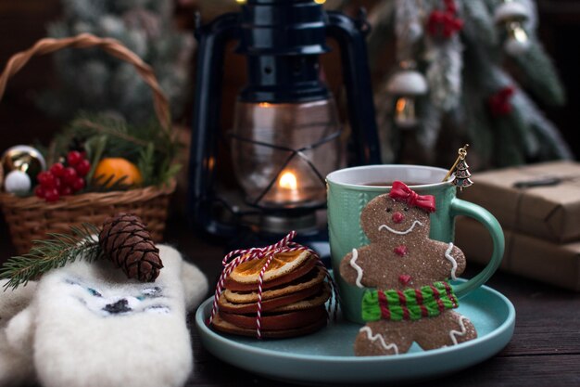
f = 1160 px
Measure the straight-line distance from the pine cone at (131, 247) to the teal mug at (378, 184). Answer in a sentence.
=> The teal mug at (378, 184) lies at a distance from the pine cone at (131, 247) of about 19.1 cm.
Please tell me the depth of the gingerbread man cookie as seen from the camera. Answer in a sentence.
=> Along the camera's viewing axis, the gingerbread man cookie is 77.7 cm out.
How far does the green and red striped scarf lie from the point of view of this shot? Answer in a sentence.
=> Measured from the camera, the green and red striped scarf is 76.9 cm away.
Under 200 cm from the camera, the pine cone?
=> yes
